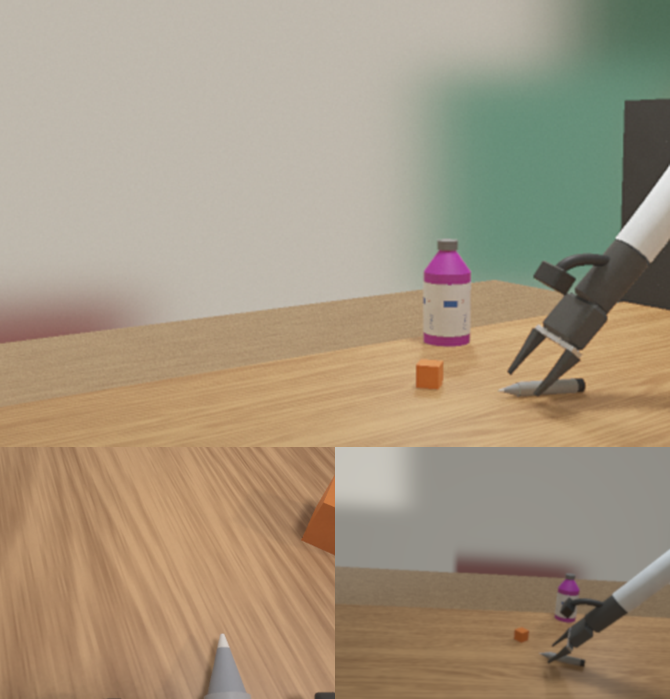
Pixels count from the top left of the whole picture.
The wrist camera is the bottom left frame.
Which sits further from the lens, the surface at (79, 545) or the surface at (266, 460)?
=> The farther one is the surface at (266, 460).
Distance of the surface at (150, 505) relative to the surface at (79, 545)? No need to be exact.
=> They're about 43mm apart.
From the camera's point of view, is the surface at (50, 660) more than 60mm away? Answer yes or no.
=> yes
Report the depth value at the surface at (150, 505). No need to be exact.
=> 172mm or so.
Give the depth of the surface at (212, 551) relative to the camera. No need to be exact.
=> The camera is 157mm from the surface at (212, 551).
Verify: the surface at (214, 597) has smaller depth from the camera than the surface at (97, 491). Answer yes or no.
=> yes
